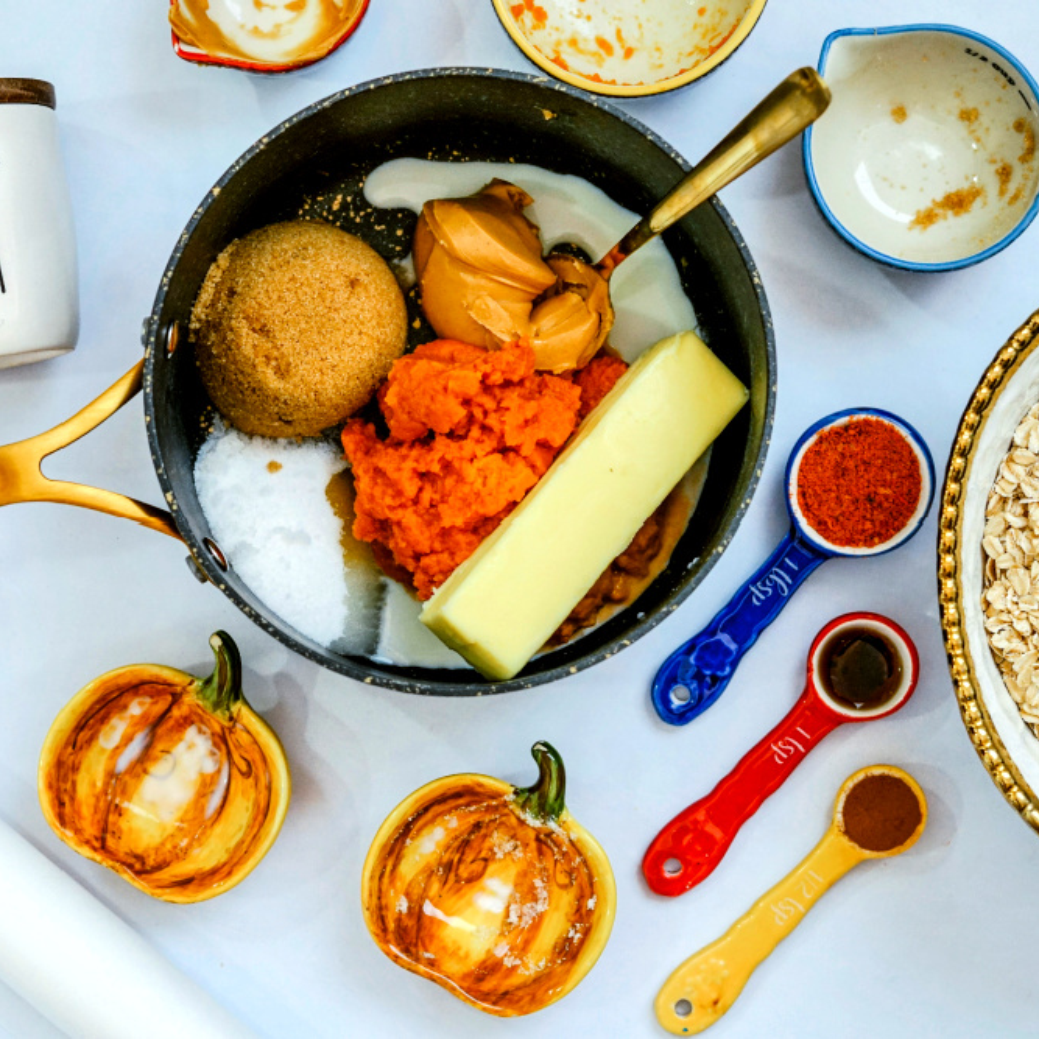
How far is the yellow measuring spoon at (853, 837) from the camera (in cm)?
66.2
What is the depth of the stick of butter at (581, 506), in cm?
61.3
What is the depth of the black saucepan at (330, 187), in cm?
63.0
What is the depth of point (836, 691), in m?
0.661
